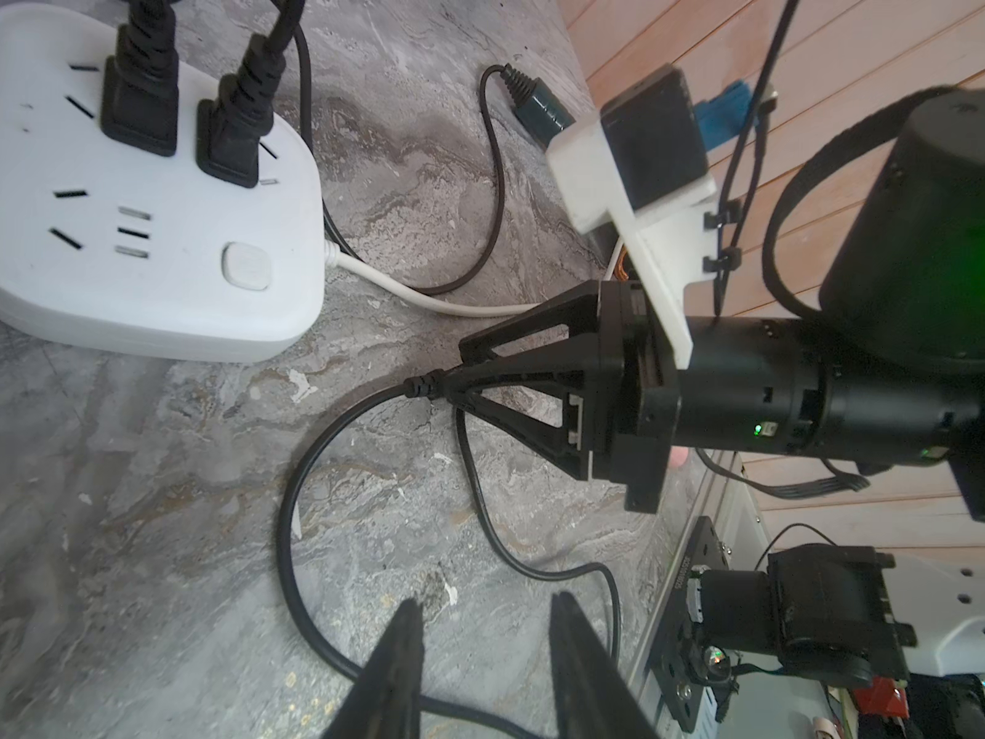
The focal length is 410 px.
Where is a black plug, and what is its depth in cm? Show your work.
Position in the image: (138, 109)
Edge pixels: (104, 76), (177, 78)
Apparent size = √((177 − 104)² + (78 − 76)²) = 73 px
Actual size ≈ 2.1 cm
Distance = focal length × actual size / apparent size = 410 × 2.1 / 73 = 11.8 cm
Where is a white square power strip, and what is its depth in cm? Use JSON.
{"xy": [118, 252], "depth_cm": 12.1}
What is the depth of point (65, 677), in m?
0.114
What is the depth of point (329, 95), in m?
0.231
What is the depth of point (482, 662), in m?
0.213
